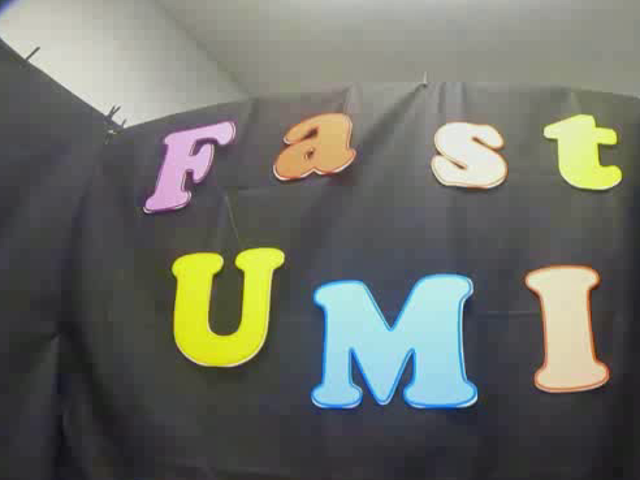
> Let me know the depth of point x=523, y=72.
Roughly 232.1 cm.
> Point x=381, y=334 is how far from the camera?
Around 89.1 cm.
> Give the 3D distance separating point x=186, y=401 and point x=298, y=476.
Best guess: 35.9 cm.
